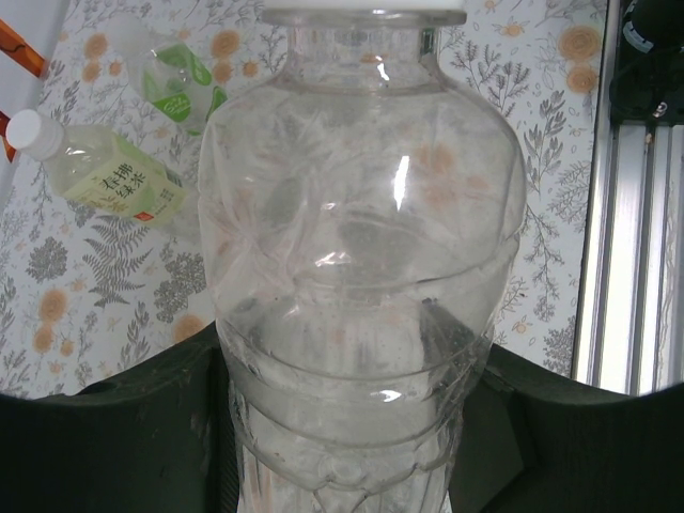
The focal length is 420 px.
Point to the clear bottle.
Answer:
(358, 246)

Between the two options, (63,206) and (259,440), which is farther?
(63,206)

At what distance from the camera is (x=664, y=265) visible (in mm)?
364

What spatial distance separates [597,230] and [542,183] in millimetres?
66

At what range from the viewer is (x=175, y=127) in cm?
51.8

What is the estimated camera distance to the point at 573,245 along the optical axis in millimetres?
385

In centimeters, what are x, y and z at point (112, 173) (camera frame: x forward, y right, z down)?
(32.5, -17.6, -6.5)

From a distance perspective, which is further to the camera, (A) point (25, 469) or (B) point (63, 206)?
(B) point (63, 206)

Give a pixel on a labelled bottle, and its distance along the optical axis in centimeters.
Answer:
[112, 182], 33.1 centimeters

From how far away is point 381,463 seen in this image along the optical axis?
89 mm

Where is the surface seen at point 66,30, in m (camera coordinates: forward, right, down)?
(0.600, -0.393, -0.329)

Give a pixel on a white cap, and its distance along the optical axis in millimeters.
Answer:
[24,128], 277 millimeters

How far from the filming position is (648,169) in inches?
15.06

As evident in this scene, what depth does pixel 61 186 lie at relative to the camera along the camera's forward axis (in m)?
0.315

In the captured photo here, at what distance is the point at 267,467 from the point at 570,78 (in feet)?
1.522

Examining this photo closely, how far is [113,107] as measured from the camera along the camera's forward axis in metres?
0.549

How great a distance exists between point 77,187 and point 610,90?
482 millimetres

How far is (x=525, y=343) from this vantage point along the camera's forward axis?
379 millimetres

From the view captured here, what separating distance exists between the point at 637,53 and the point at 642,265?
0.665ft

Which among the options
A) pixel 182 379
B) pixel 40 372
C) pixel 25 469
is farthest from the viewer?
pixel 40 372
